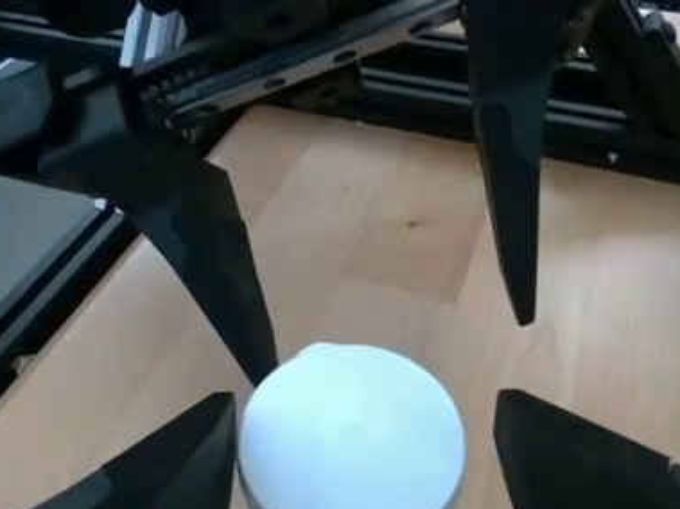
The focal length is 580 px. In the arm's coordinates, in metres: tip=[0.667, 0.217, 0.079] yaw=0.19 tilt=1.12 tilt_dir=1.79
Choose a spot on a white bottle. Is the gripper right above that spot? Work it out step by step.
White bottle: at (350, 454)
Going straight down, the gripper lands at: (377, 420)
Gap right in the picture ~ -0.005 m
Gap up in the picture ~ -0.010 m
Picture right, in the arm's axes = (cos(yaw), sin(yaw)) = (cos(0.19), sin(0.19)) = (0.982, 0.189)
Picture up, in the arm's axes = (-sin(yaw), cos(yaw)) = (-0.189, 0.982)
Move = gap right * picture right + gap up * picture up = -0.005 * (0.982, 0.189) + (-0.010) * (-0.189, 0.982) = (-0.003, -0.011) m
New position = tip + move = (0.667, 0.217) + (-0.003, -0.011) = (0.664, 0.206) m
Distance to move = sqrt((-0.003)**2 + (-0.011)**2) = 0.011 m
Lined up (within 0.02 m)? 0.011 < 0.02, so yes
